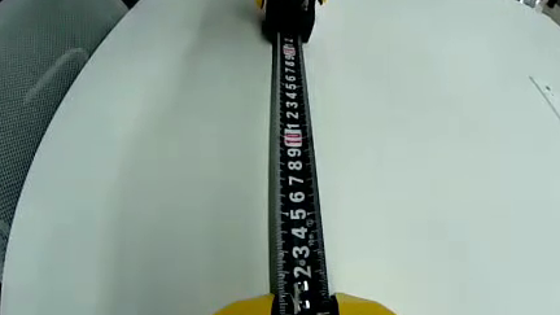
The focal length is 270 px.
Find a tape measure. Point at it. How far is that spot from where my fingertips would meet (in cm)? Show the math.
Where the fingertips would meet: pixel (315, 291), depth ≈ 12.5 cm
Tape measure: pixel (301, 287), depth ≈ 11.6 cm
Forward = object depth - fingertip depth = 11.6 - 12.5 = -0.9 cm
Right of the fingertips ≈ -0.7 cm
Down from the fingertips ≈ -0.7 cm
Straight-line distance = √(forward² + right² + down²) = √((-0.9)² + (-0.7)² + (-0.7)²) = 1.3 cm
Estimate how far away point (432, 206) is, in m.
0.16
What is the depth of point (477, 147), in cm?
19.1
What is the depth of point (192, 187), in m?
0.16
